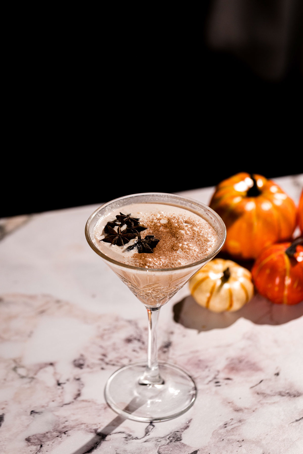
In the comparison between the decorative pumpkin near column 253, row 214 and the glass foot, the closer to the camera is the glass foot.
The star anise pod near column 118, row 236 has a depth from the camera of 519mm.
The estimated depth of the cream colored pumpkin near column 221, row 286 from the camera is 629mm.
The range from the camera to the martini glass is 532mm.
